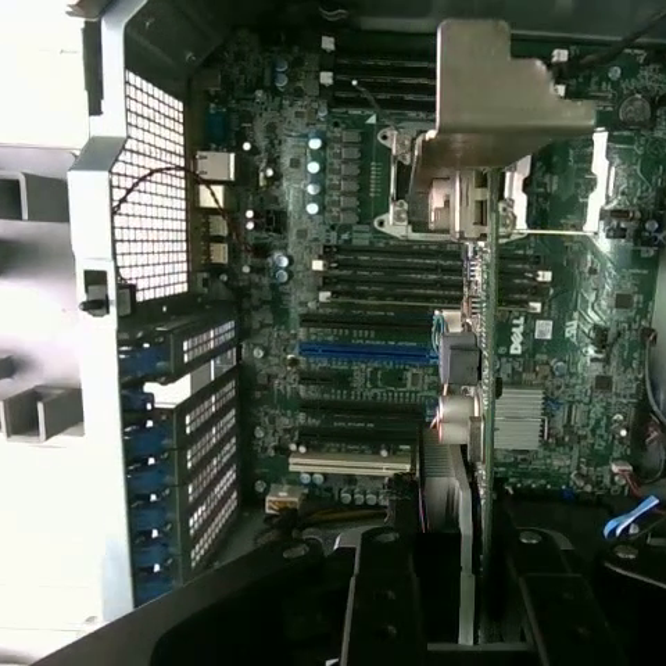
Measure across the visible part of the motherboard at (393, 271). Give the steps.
True span ≈ 30.3 cm
Edges: (206, 269), (655, 274)
Span in the image = √((655 - 206)² + (274 - 269)²) = 449 px
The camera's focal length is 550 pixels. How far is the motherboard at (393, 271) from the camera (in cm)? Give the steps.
Distance = focal length · true span / span in the image = 550 · 30.3 / 449 = 37.1 cm
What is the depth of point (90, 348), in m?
0.231
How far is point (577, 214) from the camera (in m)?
0.365
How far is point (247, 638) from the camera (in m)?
0.088
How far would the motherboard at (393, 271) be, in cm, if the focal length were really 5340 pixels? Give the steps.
Distance = focal length · true span / span in the image = 5340 · 30.3 / 449 = 360.4 cm
